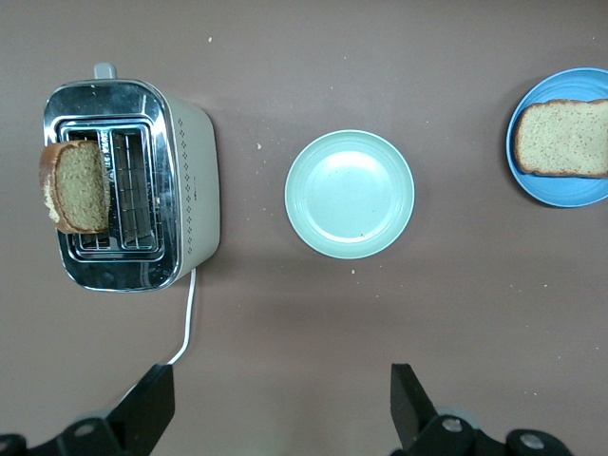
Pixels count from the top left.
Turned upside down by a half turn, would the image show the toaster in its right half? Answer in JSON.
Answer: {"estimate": "yes"}
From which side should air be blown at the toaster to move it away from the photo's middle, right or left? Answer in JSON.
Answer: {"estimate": "right"}
